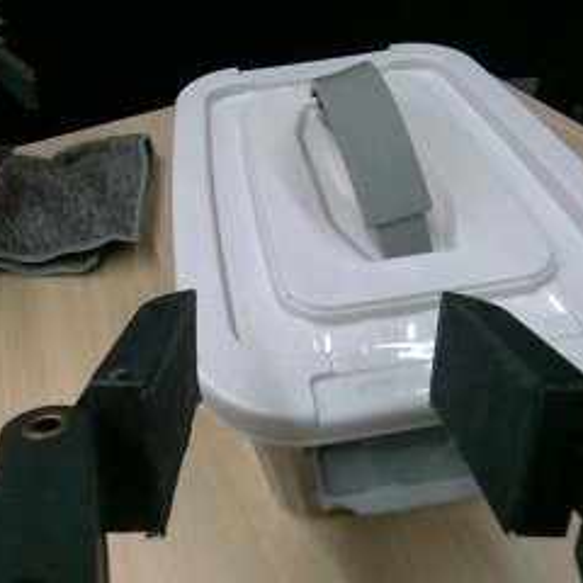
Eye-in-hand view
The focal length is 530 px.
Sliding a ruler held flat across the picture from its bottom edge upward, which of the grey handle at (375, 134) or the grey latch at (394, 467) does the ruler reach first? Return JSON.
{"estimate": "the grey latch"}

In a horizontally flipped, selfie-style version of this photo, is the grey latch at (394, 467) on the right or left? Return JSON.
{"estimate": "left"}

If this photo were flipped top-to-bottom, on which side of centre would the grey latch at (394, 467) be: left or right? Return JSON.
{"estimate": "right"}

